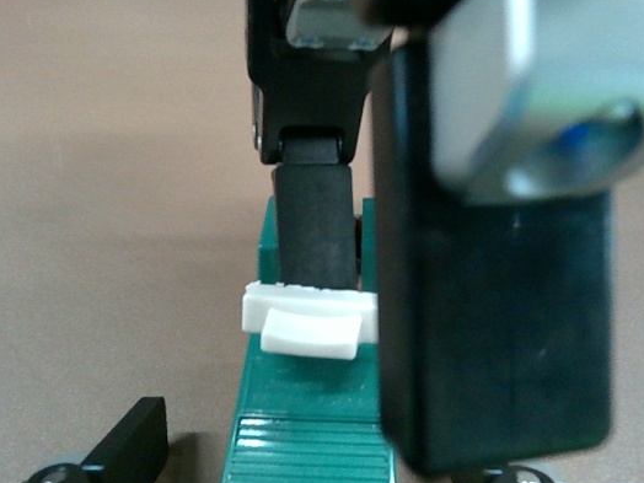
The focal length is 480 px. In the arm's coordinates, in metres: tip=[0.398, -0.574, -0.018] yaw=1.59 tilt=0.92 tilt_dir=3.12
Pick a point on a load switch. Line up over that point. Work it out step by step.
Load switch: pixel (309, 438)
Spot straight below the gripper: (307, 426)
Gap right in the image: about 0.003 m
Gap up in the image: about -0.022 m
Image right, in the arm's axes = (cos(yaw), sin(yaw)) = (cos(1.59), sin(1.59)) = (-0.019, 1.000)
Image up, in the arm's axes = (-sin(yaw), cos(yaw)) = (-1.000, -0.019)
Move = gap right * image right + gap up * image up = 0.003 * (-0.019, 1.000) + (-0.022) * (-1.000, -0.019) = (0.022, 0.003) m
Goal = tip + move = (0.398, -0.574) + (0.022, 0.003) = (0.420, -0.571) m
Length of the move = sqrt(0.022^2 + 0.003^2) = 0.022 m
Lined up already (within 0.02 m)? 0.022 >= 0.02, so no
